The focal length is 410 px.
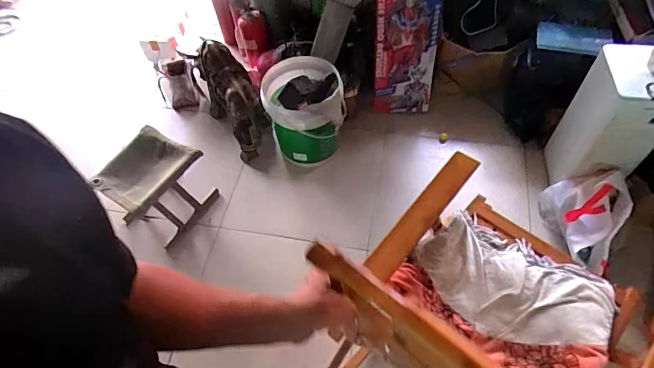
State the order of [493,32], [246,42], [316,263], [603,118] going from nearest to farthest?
[316,263] < [603,118] < [493,32] < [246,42]

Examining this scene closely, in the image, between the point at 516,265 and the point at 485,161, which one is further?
the point at 485,161

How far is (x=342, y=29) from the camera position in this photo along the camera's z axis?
66.84 inches

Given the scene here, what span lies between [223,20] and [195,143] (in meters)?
0.690

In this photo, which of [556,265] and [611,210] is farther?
[611,210]

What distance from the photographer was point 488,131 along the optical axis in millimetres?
1801

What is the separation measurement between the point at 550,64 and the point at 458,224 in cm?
95.1

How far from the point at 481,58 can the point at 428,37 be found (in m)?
0.269

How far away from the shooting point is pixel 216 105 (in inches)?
73.61

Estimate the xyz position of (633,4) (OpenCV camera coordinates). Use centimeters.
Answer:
(112.2, -65.9, 151.1)

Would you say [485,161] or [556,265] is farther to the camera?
[485,161]

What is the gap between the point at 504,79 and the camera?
68.30 inches

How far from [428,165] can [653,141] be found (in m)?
0.790

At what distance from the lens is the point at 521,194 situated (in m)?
1.659

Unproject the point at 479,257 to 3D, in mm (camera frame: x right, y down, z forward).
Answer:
(411, 198, 1115)

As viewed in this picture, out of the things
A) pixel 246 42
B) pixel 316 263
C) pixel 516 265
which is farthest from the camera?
pixel 246 42

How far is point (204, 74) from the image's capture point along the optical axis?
184.8cm

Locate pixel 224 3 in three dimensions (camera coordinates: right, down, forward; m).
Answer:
(-0.505, -0.888, 2.030)

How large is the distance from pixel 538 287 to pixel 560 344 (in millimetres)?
136

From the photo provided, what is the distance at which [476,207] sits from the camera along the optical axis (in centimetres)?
121.5

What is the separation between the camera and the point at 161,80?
187.3 centimetres

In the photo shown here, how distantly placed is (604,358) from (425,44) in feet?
4.055

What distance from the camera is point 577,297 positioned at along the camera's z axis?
1.016 metres
